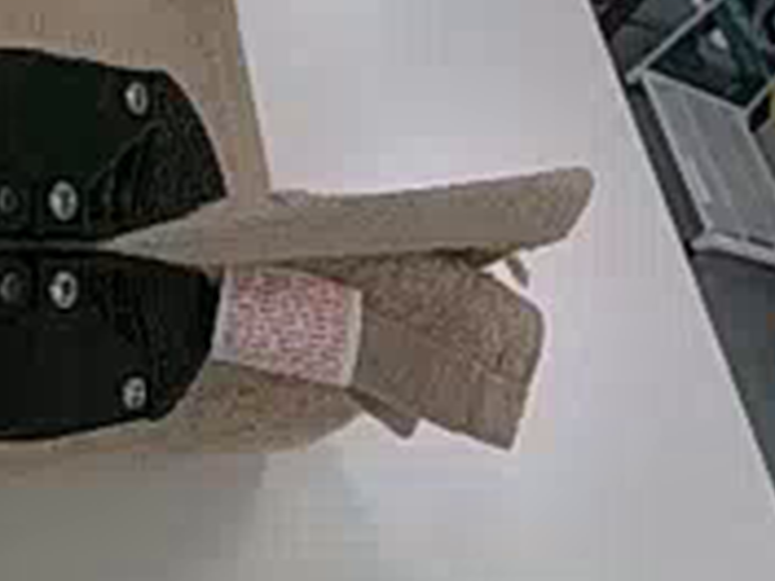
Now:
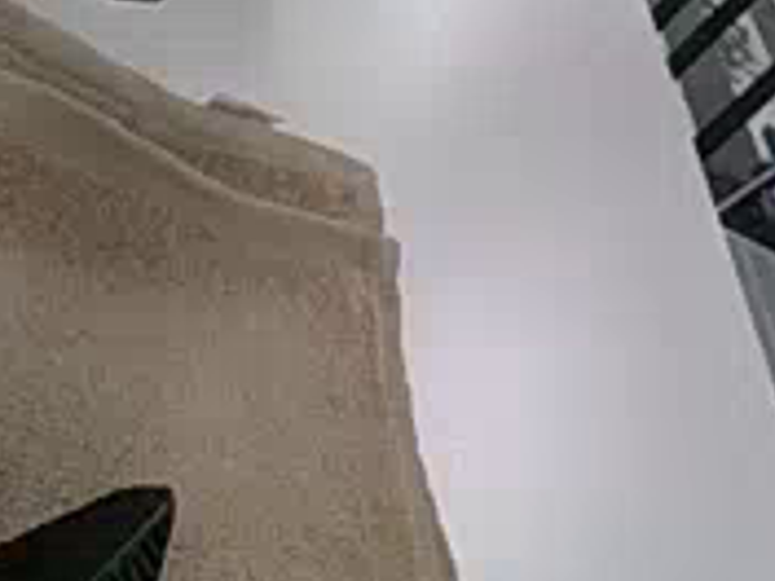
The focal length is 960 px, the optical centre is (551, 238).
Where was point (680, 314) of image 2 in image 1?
[553, 100]
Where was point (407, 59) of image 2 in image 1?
out of view
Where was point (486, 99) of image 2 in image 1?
out of view
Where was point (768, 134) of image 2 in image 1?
out of view
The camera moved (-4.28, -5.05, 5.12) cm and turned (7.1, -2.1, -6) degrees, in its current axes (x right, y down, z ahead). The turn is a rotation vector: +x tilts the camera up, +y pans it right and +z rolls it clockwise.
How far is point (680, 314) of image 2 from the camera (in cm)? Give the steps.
Same point in image 1: (553, 100)
Lens distortion: small
Without the rotation = (553, 100) rotated by (-7.1, 2.1, 6) degrees = (596, 222)
Parallax in y = 222 - 314 = -92 px
Pixels from centre = 222 - 238 = -16 px
Depth = (focal length * move down - pixels from centre * move ahead) / parallax = (960 * (-5.05) - (-16) * 5.12) / (-92) = (-4848 - (-81.92)) / (-92) = -4766.08 / (-92) = 51.8 cm
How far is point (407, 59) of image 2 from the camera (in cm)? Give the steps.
Same point in image 1: out of view, so can't triangulate
Estimated depth: about 50.6 cm
